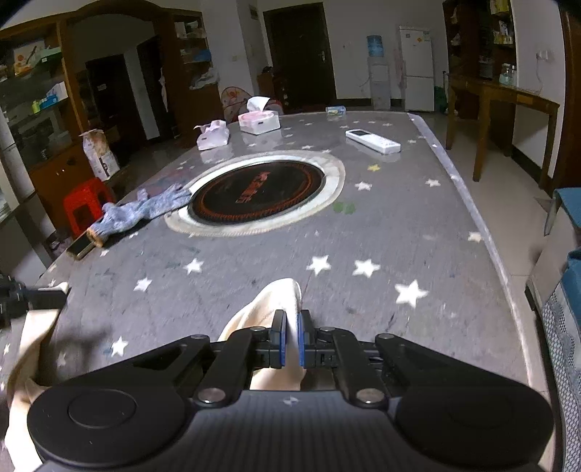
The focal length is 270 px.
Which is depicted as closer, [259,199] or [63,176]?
[259,199]

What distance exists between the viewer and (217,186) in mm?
481

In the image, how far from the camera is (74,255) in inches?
14.37

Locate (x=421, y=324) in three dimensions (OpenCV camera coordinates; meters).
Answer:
(0.107, 0.060, 0.196)

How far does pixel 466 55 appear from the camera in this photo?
2.615m

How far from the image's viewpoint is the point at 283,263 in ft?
0.921

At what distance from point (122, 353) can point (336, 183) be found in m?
0.367

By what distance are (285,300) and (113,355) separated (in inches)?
7.64

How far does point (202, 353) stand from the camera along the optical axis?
0.258ft

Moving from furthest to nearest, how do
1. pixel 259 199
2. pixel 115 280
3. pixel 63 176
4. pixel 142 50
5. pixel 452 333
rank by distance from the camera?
pixel 142 50, pixel 63 176, pixel 259 199, pixel 115 280, pixel 452 333

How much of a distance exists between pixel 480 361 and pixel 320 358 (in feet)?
0.511

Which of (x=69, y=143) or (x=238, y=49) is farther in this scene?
(x=238, y=49)

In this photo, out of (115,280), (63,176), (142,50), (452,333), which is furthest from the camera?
(142,50)

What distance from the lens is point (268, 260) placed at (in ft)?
0.944

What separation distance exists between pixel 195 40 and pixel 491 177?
4132 millimetres

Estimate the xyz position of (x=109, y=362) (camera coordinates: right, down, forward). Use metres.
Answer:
(-0.176, 0.109, 0.203)

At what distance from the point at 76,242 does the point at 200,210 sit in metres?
0.271

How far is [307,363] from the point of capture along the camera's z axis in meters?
0.094

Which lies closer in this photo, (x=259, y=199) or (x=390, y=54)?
(x=259, y=199)

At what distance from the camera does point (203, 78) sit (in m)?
3.308

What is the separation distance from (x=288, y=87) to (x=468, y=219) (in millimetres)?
4796

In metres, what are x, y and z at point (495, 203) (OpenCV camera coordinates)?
(1.409, -0.332, 1.441)

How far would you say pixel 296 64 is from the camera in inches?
152.26
